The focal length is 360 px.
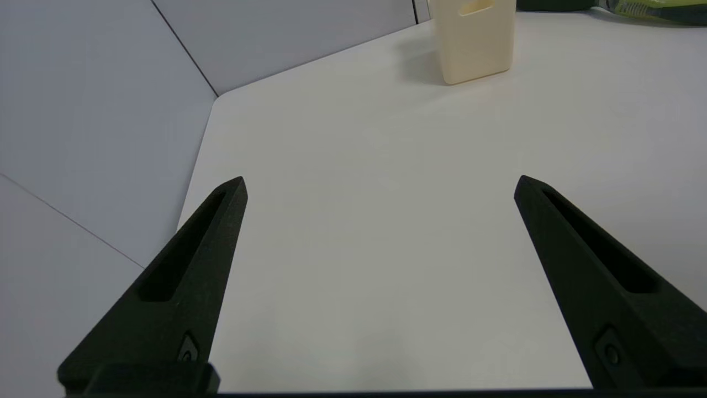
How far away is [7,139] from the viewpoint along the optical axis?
299 millimetres

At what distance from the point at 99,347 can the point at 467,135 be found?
16.11 inches

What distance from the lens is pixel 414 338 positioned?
0.29 meters

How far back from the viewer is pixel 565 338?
257mm

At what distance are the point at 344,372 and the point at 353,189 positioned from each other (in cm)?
20.3

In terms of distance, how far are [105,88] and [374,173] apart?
333 mm

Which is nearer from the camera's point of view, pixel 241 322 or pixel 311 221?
pixel 241 322

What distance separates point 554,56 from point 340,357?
45.1 cm

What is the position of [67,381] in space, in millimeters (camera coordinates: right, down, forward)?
(-50, 30, 60)

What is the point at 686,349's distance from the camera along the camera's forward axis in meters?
0.06

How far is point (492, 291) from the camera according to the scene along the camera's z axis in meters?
0.30

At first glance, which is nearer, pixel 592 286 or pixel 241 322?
pixel 592 286

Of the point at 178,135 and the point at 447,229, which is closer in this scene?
the point at 447,229

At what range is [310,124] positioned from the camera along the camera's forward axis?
0.53 metres

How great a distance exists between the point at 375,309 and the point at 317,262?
0.276 feet

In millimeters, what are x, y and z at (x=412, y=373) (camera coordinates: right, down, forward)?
(41, 131, 274)

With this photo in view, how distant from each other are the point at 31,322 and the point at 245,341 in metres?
0.17

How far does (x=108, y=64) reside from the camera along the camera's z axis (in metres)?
0.43

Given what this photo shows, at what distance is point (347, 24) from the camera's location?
0.62 metres

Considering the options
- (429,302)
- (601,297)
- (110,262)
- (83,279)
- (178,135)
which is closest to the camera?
(601,297)

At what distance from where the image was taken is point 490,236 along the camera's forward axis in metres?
0.33

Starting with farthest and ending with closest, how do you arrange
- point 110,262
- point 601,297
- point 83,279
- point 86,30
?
point 86,30, point 110,262, point 83,279, point 601,297

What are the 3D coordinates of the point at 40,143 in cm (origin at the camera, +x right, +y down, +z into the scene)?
(-29.3, -5.5, 32.4)
